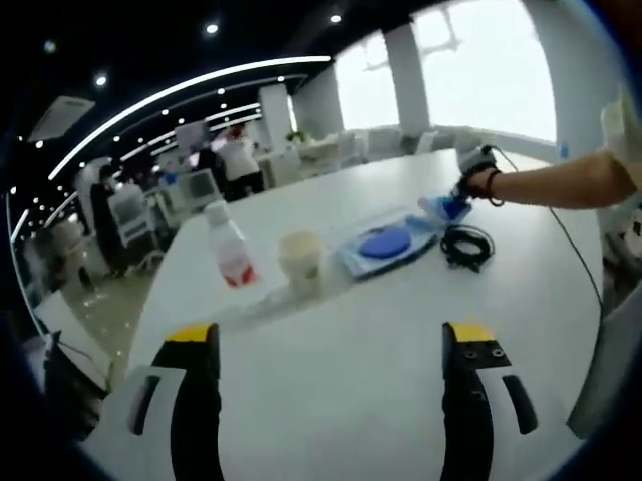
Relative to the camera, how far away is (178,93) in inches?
116.55

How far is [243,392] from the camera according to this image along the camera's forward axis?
0.611ft

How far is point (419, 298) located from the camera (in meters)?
0.279

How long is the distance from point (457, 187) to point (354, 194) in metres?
0.378

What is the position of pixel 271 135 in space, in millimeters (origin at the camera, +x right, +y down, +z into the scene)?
(-1506, -2570, 4946)

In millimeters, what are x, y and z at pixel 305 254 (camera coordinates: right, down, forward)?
(-34, 26, 299)

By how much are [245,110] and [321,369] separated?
21.855ft

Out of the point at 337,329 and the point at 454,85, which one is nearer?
the point at 337,329

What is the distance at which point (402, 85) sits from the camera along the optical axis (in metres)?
2.409

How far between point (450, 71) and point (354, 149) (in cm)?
168.1

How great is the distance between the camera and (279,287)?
14.05 inches

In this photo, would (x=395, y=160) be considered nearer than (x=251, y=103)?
Yes

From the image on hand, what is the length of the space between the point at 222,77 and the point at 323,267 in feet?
17.019

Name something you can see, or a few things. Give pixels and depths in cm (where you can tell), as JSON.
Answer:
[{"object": "desk", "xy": [331, 361], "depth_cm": 21.9}, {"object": "tray", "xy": [386, 246], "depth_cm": 39.1}, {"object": "bottle", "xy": [229, 248], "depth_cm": 25.5}, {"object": "coiled cable", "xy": [465, 246]}, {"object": "cup", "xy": [299, 261], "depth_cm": 29.6}]

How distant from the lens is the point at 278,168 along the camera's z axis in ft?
9.548

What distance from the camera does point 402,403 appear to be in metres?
0.155

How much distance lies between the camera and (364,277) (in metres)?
0.346

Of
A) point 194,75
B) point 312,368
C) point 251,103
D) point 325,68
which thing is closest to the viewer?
point 312,368
